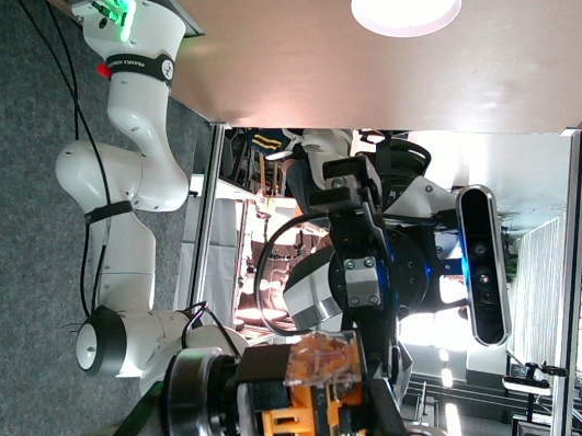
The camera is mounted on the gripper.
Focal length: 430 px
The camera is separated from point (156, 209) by eighty-six centimetres.
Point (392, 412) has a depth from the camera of thirteen centimetres.
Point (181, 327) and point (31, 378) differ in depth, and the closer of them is point (181, 327).
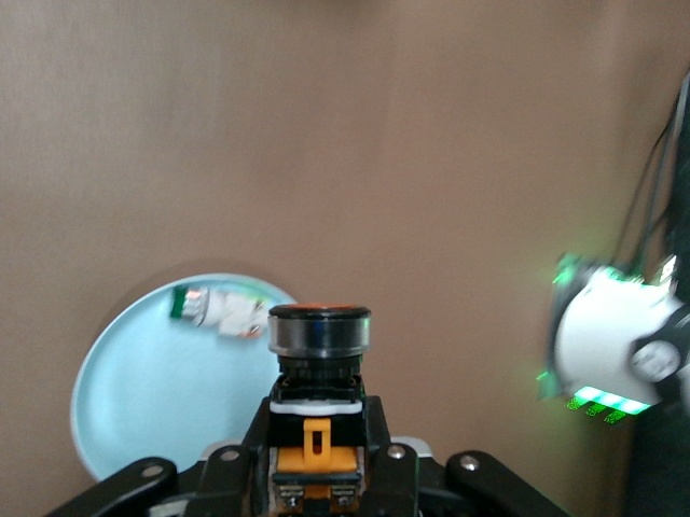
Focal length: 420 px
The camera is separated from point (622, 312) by fifty-two centimetres.
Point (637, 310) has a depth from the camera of fifty-one centimetres.
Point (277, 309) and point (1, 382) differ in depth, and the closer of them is point (277, 309).
